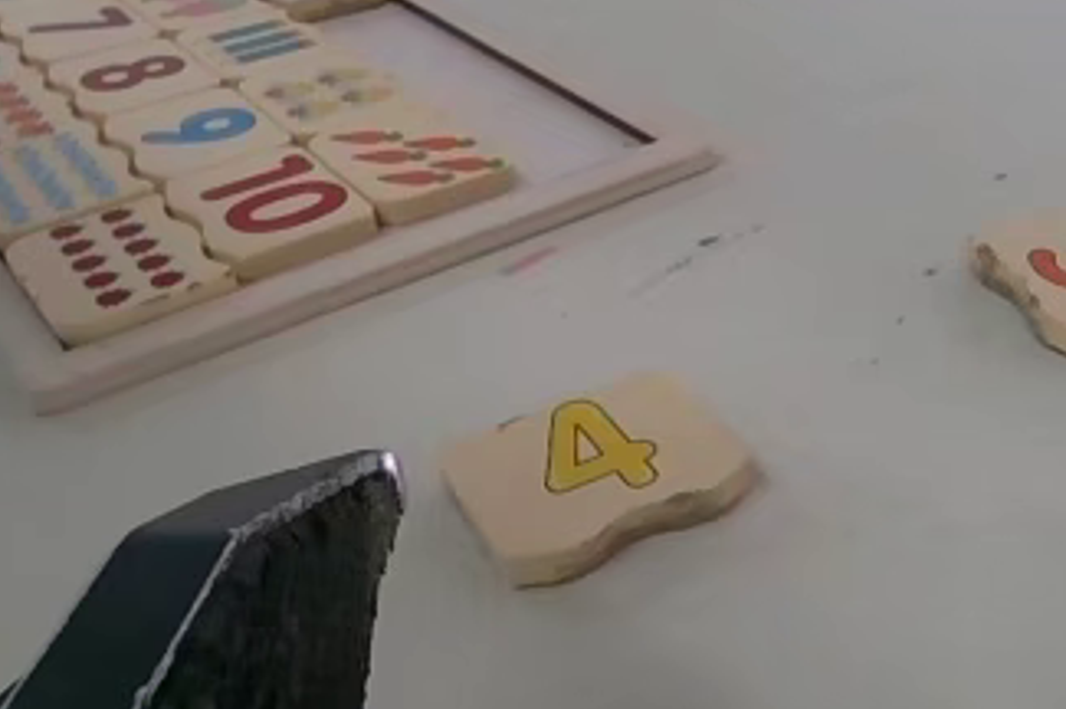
Guess how far the puzzle board at <57, 178> is from the lens. A rough figure will do.
Around 0.24m
is the tile at <628, 464> over 0.05m wide
No
depth of the tile at <628, 464>
A rough figure will do.
Around 0.17m
